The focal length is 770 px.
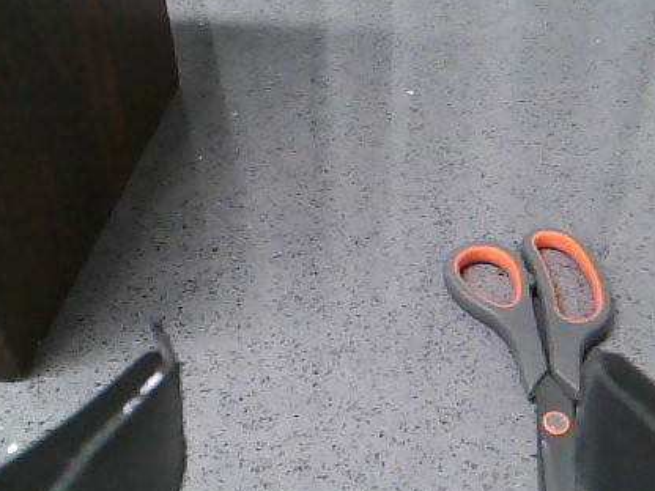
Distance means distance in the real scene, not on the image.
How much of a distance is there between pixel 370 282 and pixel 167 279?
101 millimetres

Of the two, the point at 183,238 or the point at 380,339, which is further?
the point at 183,238

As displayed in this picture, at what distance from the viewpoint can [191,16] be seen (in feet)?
2.02

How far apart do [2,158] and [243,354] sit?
129 millimetres

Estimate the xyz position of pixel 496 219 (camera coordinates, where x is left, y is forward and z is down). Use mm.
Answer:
(-93, 419, -14)

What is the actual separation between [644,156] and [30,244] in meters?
0.34

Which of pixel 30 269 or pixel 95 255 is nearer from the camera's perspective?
pixel 30 269

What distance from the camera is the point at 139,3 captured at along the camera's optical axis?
0.45 meters

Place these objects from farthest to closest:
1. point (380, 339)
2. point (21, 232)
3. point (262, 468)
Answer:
point (380, 339) > point (21, 232) > point (262, 468)

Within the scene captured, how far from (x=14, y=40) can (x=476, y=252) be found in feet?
0.75

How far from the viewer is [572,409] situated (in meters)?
0.32

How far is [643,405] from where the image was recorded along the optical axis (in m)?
0.09

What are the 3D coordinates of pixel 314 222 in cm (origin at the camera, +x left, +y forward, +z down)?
(0.7, 42.3, -1.3)

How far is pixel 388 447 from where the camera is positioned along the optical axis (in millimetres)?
317

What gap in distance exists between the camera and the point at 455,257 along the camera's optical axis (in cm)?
38.2

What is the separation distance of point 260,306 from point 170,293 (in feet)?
0.15

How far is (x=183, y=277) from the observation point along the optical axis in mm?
394

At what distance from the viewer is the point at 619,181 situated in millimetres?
440

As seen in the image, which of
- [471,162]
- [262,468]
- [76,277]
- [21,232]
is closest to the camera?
[262,468]

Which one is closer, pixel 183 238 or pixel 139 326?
pixel 139 326

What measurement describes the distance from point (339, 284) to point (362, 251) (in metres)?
0.03

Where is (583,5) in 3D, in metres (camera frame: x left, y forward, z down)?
(-0.211, 0.614, -0.198)

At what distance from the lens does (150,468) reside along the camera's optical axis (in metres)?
0.10
